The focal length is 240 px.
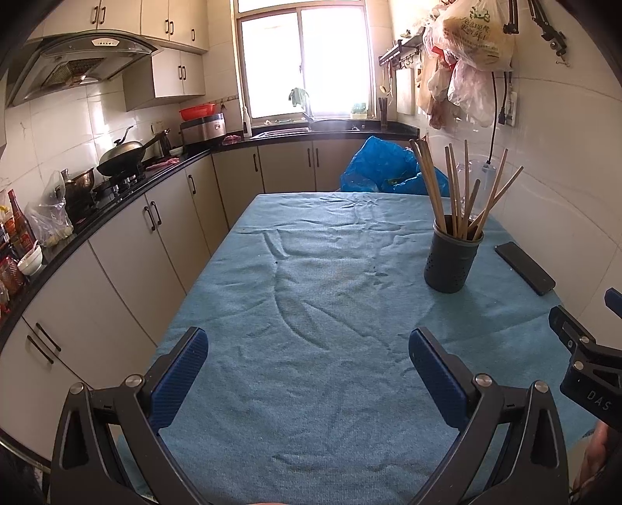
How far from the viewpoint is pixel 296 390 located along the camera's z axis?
230 mm

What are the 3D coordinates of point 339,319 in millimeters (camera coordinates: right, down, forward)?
(41, 79, 311)

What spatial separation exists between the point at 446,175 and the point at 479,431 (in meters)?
1.251

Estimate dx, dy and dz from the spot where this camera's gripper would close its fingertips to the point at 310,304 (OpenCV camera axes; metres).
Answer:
(0.002, 0.029, 0.205)

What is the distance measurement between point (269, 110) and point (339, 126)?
2.637 feet

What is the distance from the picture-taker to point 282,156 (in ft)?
4.881

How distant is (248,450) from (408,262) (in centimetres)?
37.3

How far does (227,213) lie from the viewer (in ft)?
5.863

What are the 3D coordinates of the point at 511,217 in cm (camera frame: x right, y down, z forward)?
(64.8, -13.6, 55.2)

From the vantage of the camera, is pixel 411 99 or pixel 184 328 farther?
pixel 411 99

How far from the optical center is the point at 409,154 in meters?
0.836

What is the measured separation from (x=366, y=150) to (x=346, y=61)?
1466 millimetres

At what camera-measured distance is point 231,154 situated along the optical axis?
1496 millimetres

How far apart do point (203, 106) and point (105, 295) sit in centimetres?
166.0

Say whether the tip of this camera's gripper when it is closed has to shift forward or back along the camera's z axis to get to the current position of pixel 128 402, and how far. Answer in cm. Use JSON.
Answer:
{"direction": "back", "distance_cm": 8.2}

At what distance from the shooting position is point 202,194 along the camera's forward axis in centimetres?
143.1

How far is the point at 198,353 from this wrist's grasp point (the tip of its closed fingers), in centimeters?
6.2

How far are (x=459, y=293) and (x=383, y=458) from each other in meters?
0.274

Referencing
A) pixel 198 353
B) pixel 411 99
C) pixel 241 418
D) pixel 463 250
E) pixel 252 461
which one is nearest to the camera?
pixel 198 353

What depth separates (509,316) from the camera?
268 millimetres

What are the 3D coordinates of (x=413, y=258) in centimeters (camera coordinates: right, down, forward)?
(19.2, -0.3, 40.7)

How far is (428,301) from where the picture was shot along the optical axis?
32.2 centimetres

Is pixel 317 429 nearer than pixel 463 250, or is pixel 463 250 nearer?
pixel 317 429

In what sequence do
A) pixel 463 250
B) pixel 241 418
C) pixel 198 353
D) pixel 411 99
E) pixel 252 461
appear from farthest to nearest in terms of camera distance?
pixel 411 99 → pixel 463 250 → pixel 241 418 → pixel 252 461 → pixel 198 353

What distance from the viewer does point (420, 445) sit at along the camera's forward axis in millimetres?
163

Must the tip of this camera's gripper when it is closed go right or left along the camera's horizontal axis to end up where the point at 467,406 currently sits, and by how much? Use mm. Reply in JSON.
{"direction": "right", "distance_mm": 52}

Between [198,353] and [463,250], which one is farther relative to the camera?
[463,250]
